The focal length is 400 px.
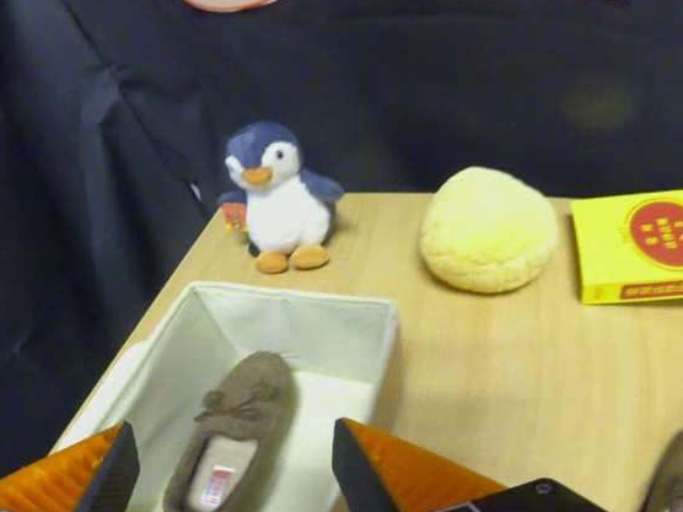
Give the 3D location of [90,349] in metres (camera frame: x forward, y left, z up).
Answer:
(0.841, 0.615, -0.274)

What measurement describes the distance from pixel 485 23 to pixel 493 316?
0.453m

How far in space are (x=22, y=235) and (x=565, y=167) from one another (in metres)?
1.047

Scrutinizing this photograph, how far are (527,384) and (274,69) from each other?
2.202ft

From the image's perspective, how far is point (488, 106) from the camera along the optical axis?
56.8cm

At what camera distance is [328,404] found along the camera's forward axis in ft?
1.280

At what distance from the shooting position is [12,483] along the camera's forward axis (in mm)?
68

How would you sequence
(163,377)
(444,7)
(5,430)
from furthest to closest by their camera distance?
(5,430) → (444,7) → (163,377)

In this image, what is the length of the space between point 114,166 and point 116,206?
0.362ft

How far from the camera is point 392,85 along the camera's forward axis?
1.972ft

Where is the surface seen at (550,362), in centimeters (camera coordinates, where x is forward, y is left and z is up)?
(40.0, -24.6, -13.0)

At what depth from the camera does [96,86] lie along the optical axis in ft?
2.270

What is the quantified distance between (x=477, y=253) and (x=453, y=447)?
23.2 centimetres

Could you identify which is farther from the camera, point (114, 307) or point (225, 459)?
point (114, 307)

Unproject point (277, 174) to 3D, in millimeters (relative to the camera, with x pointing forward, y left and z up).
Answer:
(493, 77, 117)

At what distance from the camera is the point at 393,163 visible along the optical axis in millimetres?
720

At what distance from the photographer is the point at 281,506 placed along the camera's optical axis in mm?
314

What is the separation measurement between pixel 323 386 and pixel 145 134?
76.9cm

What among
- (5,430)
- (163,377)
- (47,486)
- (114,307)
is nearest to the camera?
(47,486)

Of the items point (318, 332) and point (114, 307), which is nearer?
point (318, 332)

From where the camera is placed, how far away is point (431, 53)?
0.533 m

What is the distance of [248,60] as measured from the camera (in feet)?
2.110

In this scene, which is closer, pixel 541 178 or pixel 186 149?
pixel 541 178
